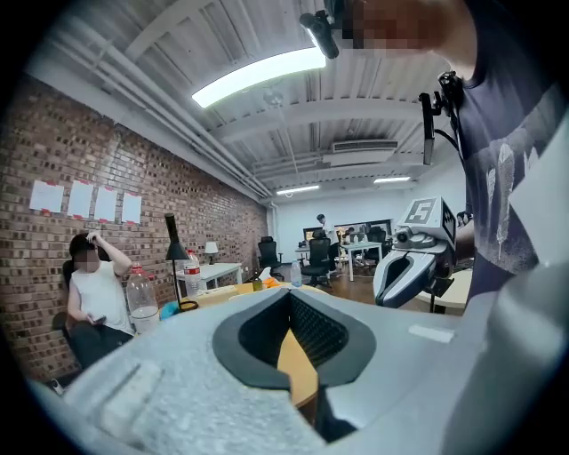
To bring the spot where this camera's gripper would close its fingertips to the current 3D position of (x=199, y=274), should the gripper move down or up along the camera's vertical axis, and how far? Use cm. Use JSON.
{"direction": "down", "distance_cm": 27.3}

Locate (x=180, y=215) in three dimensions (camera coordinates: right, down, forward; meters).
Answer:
(-1.462, -0.118, 1.563)

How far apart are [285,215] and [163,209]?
391.6cm

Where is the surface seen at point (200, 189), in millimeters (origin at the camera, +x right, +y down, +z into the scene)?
(-1439, -577, 1991)

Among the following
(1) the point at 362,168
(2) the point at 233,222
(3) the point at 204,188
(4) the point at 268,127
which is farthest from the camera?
(1) the point at 362,168

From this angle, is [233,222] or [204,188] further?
[233,222]

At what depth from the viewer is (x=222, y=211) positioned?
2.571 metres

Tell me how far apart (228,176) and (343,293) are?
3357mm

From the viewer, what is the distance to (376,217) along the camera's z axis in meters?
4.220

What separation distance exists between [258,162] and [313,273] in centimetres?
275.3

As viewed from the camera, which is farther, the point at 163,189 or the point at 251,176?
the point at 251,176

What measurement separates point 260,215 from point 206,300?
13.753 ft

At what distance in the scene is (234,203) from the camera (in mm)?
3041

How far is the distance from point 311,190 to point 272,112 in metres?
3.005

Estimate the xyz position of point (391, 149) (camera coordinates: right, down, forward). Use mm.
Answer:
(2165, -1536, 2135)

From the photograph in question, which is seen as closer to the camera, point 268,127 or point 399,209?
point 268,127

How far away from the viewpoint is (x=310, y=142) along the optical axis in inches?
97.91

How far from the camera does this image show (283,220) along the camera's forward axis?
4.921 m

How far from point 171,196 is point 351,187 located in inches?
183.31

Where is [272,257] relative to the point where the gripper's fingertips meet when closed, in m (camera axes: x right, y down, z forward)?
(-0.389, 0.856, 3.481)

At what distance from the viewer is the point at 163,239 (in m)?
1.272

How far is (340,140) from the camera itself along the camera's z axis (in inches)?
95.92

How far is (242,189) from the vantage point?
133.68 inches

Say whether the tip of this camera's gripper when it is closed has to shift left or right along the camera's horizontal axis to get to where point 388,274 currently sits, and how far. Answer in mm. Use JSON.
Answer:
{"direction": "right", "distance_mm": 152}

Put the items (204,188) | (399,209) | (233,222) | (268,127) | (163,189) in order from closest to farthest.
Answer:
(163,189) → (268,127) → (204,188) → (233,222) → (399,209)

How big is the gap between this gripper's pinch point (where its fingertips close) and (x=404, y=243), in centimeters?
20.4

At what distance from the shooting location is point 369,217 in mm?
4279
